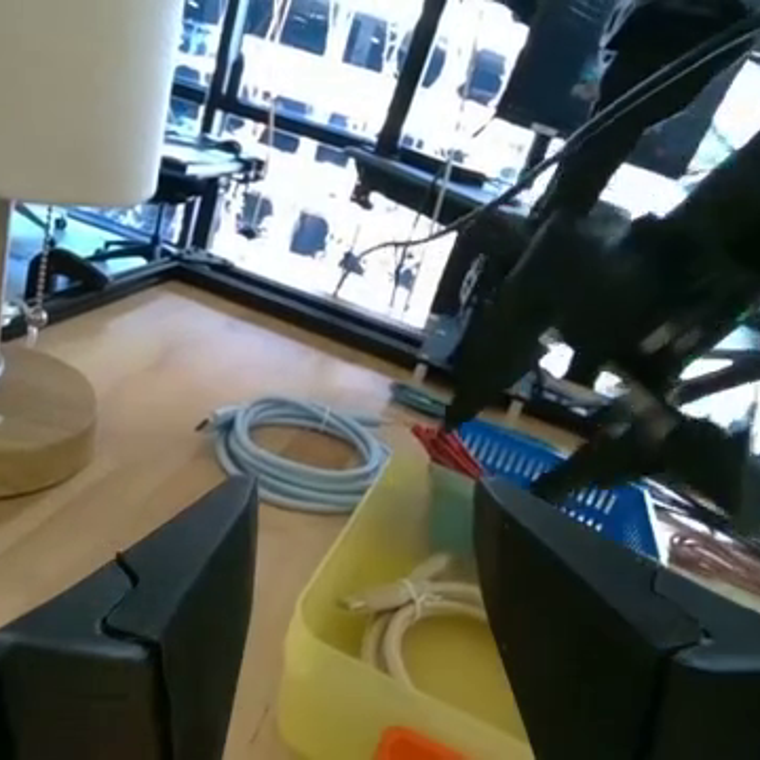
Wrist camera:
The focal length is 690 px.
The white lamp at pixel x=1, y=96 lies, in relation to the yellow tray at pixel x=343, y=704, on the left side of it in the image.
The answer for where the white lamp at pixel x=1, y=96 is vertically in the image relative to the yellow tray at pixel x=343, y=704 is up.
